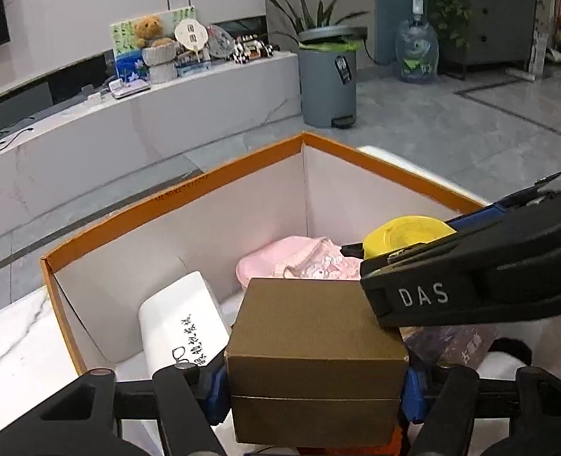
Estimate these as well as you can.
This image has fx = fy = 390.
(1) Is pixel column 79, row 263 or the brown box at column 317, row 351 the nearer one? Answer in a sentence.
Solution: For pixel column 79, row 263 versus the brown box at column 317, row 351, closer to the camera is the brown box at column 317, row 351.
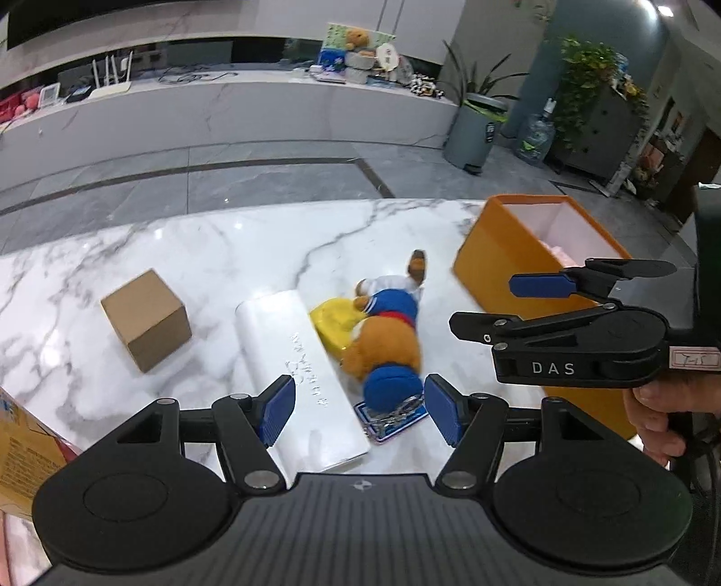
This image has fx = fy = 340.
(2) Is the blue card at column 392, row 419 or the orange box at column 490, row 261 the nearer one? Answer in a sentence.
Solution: For the blue card at column 392, row 419 versus the orange box at column 490, row 261, closer to the camera is the blue card.
